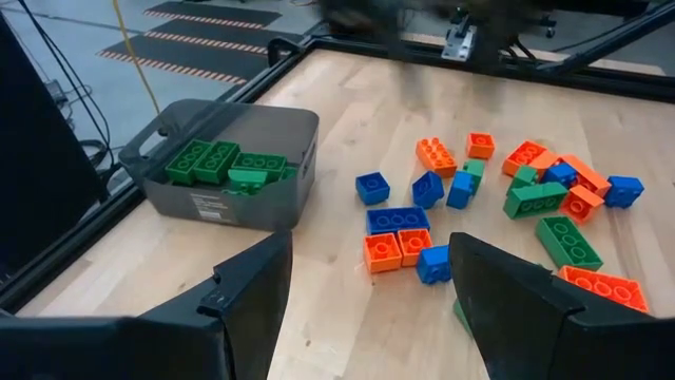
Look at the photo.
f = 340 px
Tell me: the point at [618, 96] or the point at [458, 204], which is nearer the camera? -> the point at [458, 204]
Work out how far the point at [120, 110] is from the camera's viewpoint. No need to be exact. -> 210 cm
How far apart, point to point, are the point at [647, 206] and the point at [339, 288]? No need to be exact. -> 40 cm
